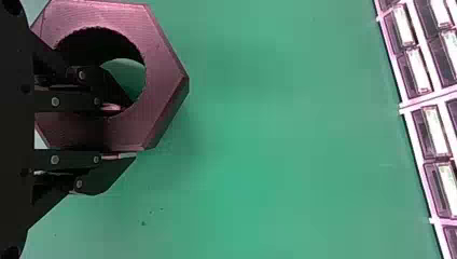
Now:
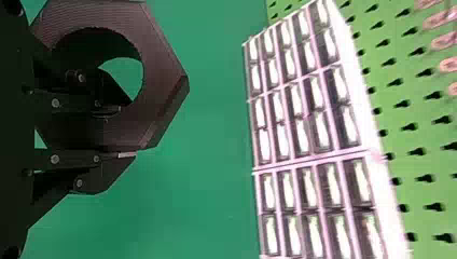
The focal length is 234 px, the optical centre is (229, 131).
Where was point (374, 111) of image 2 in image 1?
out of view
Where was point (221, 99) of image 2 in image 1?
[343, 19]
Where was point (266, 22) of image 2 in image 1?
out of view
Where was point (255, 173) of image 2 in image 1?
[405, 110]
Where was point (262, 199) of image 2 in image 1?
[421, 143]
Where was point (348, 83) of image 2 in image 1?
out of view
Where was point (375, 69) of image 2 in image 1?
out of view
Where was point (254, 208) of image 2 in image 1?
[412, 157]
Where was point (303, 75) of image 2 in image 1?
out of view
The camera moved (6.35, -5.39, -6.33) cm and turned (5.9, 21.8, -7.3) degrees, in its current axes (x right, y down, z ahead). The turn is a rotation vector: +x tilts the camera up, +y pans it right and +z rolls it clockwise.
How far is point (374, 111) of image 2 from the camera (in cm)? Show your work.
In image 1: out of view, so can't triangulate
Estimated depth ≈ 50.3 cm
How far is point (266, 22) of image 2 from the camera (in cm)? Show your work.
In image 1: out of view, so can't triangulate
Estimated depth ≈ 75.1 cm
